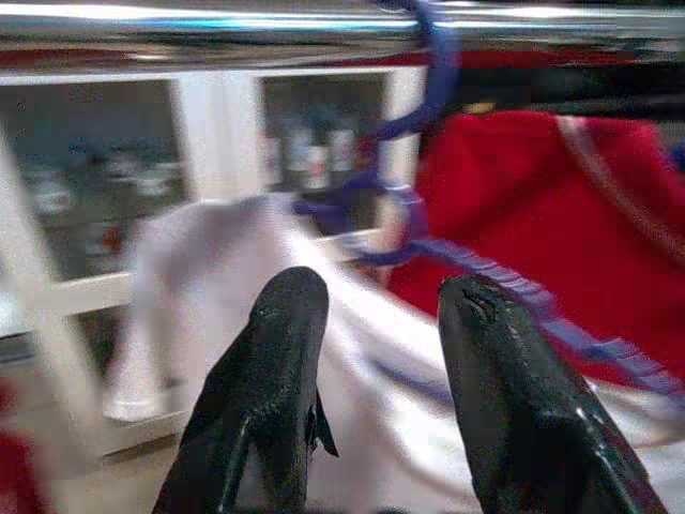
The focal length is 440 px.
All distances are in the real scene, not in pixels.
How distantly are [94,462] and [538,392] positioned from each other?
104.3cm

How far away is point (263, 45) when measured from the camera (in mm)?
121

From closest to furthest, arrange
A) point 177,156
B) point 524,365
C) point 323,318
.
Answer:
point 524,365
point 323,318
point 177,156

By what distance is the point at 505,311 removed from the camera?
75mm

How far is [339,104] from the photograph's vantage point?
81.1 centimetres

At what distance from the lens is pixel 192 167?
27.49 inches

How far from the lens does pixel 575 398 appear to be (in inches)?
2.38

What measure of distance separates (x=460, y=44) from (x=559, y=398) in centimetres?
11.9

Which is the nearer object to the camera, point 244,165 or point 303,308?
point 303,308

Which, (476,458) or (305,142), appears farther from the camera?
(305,142)

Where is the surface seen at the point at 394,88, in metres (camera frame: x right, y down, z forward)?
(0.087, -0.302, 0.780)

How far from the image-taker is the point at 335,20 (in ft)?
0.404

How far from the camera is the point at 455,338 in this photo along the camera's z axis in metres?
0.086

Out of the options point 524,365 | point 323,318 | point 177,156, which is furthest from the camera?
point 177,156

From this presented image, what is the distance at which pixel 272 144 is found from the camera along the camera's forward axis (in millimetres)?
784

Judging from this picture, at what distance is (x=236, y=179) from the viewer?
0.737 meters

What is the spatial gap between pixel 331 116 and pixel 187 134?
10.77 inches

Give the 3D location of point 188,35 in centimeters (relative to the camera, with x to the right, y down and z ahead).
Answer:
(-4.1, -5.7, 11.2)

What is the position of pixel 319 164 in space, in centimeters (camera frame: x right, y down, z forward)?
(-5.2, -18.0, 85.0)

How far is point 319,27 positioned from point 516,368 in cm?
10.5

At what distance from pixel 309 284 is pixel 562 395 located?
4.9cm

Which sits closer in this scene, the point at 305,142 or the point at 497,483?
the point at 497,483

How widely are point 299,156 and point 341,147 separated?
0.089 m
